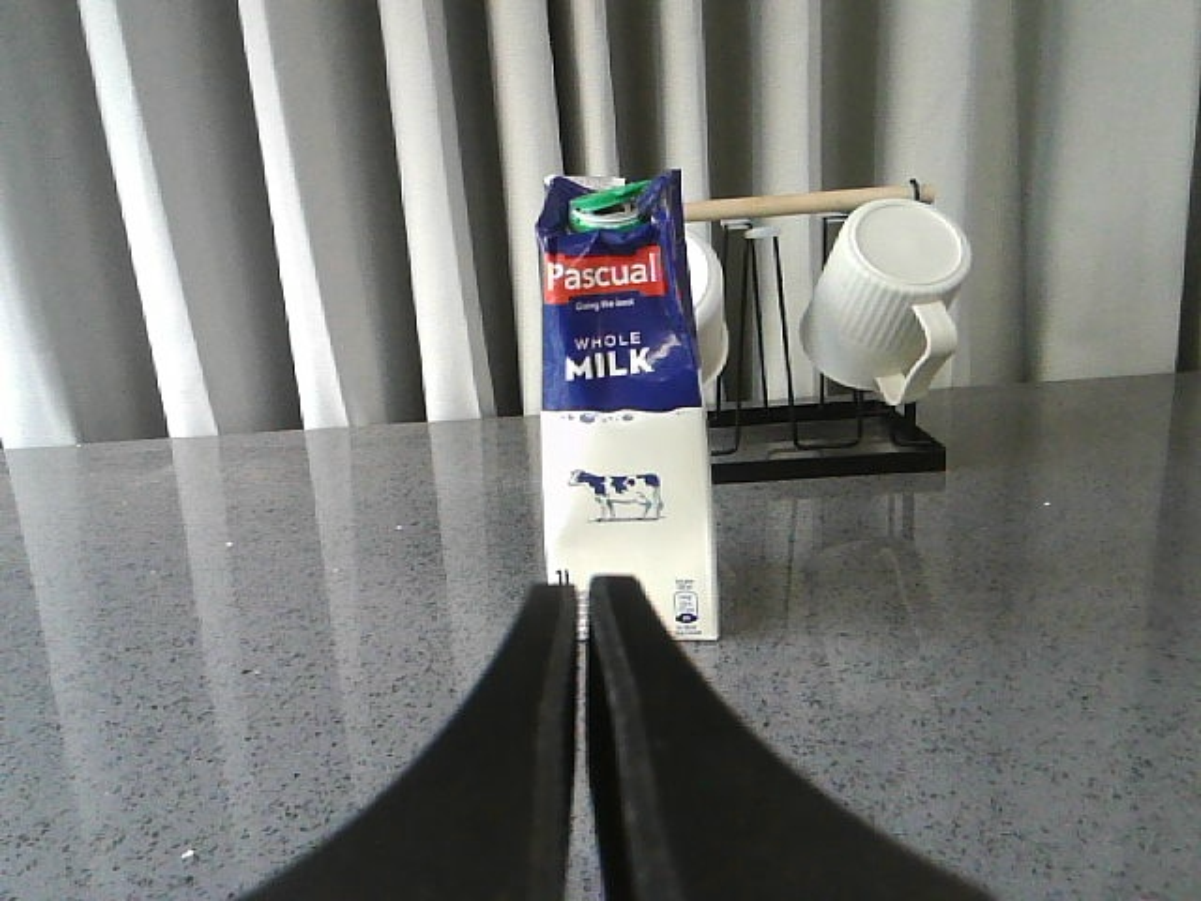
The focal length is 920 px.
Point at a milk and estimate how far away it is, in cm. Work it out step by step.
Position in the image: (629, 415)
Endpoints: (541, 413), (700, 404)
Apparent span = sqrt((700 - 541)**2 + (413 - 404)**2) = 159 px
True span ~ 6.5 cm
Distance = focal length * true span / apparent span = 920 * 6.5 / 159 = 37.6 cm
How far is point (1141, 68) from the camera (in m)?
0.716
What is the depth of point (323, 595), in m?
0.482
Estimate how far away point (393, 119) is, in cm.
74.0
